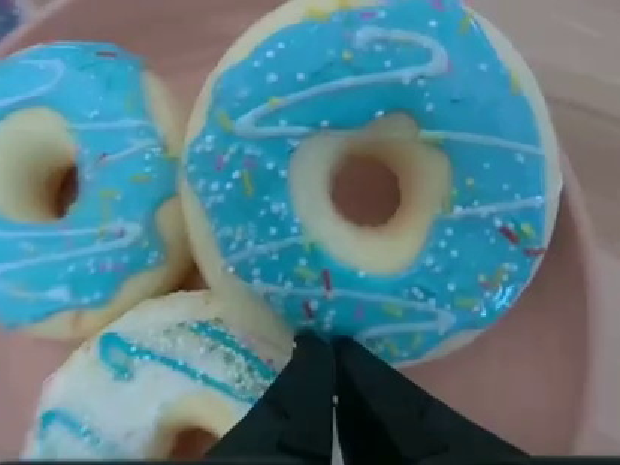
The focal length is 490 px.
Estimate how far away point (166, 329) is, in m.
0.113
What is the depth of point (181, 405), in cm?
11.0
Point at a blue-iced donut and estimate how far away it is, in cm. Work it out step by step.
Pixel: (393, 82)
Edges: (183, 181), (560, 181)
Apparent size = 560 - 183 = 377 px
Actual size ≈ 8.2 cm
Distance from the camera = focal length · actual size / apparent size = 490 · 8.2 / 377 = 10.7 cm
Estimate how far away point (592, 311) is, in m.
0.123
